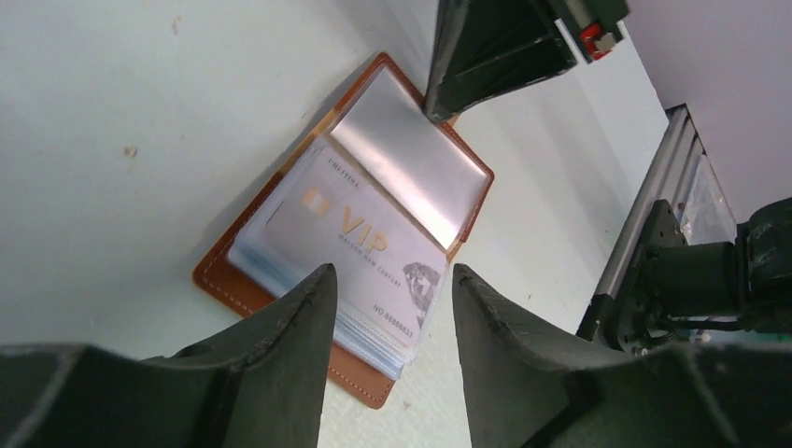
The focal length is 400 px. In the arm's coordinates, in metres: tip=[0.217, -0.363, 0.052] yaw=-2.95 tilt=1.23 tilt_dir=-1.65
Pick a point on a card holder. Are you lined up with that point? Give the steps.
Card holder: pixel (219, 277)
Going straight down, the gripper lands at: (353, 281)
Error right in the image ≈ -0.051 m
Error up in the image ≈ 0.000 m
Image right, in the arm's axes = (cos(yaw), sin(yaw)) = (cos(-2.95), sin(-2.95)) = (-0.982, -0.190)
Image up, in the arm's axes = (-sin(yaw), cos(yaw)) = (0.190, -0.982)
Move = error right × image right + error up × image up = -0.051 × (-0.982, -0.190) + 0.000 × (0.190, -0.982) = (0.050, 0.010) m
New position = tip + move = (0.217, -0.363) + (0.050, 0.010) = (0.267, -0.353) m
Distance to move = √(0.050² + 0.010²) = 0.051 m
Lined up (within 0.02 m)? 0.051 ≥ 0.02, so no
